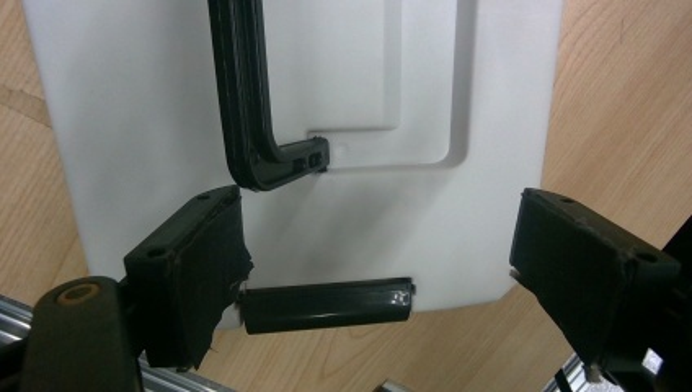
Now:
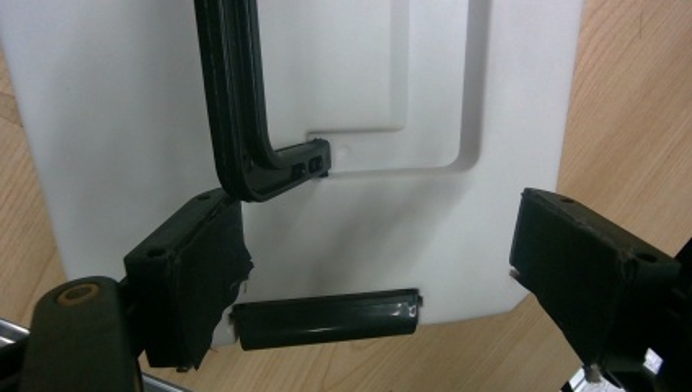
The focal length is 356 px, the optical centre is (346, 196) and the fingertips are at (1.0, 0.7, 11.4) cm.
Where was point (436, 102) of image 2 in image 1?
[427, 103]
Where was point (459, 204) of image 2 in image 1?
[450, 199]
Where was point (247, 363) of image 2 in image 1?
[251, 349]
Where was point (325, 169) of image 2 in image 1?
[324, 164]
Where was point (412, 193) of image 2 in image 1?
[405, 188]
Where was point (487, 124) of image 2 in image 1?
[474, 124]
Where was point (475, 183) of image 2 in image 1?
[465, 179]
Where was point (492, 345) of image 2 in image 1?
[484, 334]
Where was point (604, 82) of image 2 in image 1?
[588, 85]
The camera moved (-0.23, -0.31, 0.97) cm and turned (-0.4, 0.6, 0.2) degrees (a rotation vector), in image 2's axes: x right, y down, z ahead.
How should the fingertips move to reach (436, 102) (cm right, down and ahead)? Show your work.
Same point in image 1: (427, 103)
Lens distortion: small
With the camera's turn undone = (427, 103) rotated by (0.4, -0.6, -0.2) degrees = (423, 100)
Parallax in x = 423 − 436 = -13 px
Pixels from centre = 423 − 346 = 77 px
Depth = (focal length × move right − pixels from centre × move ahead) ÷ parallax = (356 × (-0.23) − 77 × 0.97) ÷ (-13) = (-81.88 − 74.69) ÷ (-13) = -156.57 ÷ (-13) = 12.0 cm
Right of the camera = (x − centre x) × depth ÷ focal length = (436 − 346) × 12.0 ÷ 356 = 3.0 cm
Down from the camera = (y − centre y) × depth ÷ focal length = (102 − 196) × 12.0 ÷ 356 = -3.2 cm
From the fingertips = (right, down, depth) − fingertips = (3.0, -3.2, 12.0) − (1.0, 0.7, 11.4) = (2.0, -3.9, 0.6) cm
Between the fingers? no
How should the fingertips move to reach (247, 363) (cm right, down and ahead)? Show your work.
Same point in image 1: (251, 349)
Lens distortion: small
With the camera's turn undone = (251, 349) rotated by (0.4, -0.6, -0.2) degrees = (248, 347)
Parallax in y = 347 − 363 = -16 px
Pixels from centre = 347 − 196 = 151 px
Depth = (focal length × move down − pixels from centre × move ahead) ÷ parallax = (356 × (-0.31) − 151 × 0.97) ÷ (-16) = (-110.36 − 146.47) ÷ (-16) = -256.83 ÷ (-16) = 16.1 cm
Right of the camera = (x − centre x) × depth ÷ focal length = (247 − 346) × 16.1 ÷ 356 = -4.5 cm
Down from the camera = (y − centre y) × depth ÷ focal length = (363 − 196) × 16.1 ÷ 356 = 7.6 cm
From the fingertips = (right, down, depth) − fingertips = (-4.5, 7.6, 16.1) − (1.0, 0.7, 11.4) = (-5.5, 6.9, 4.7) cm
Between the fingers? no
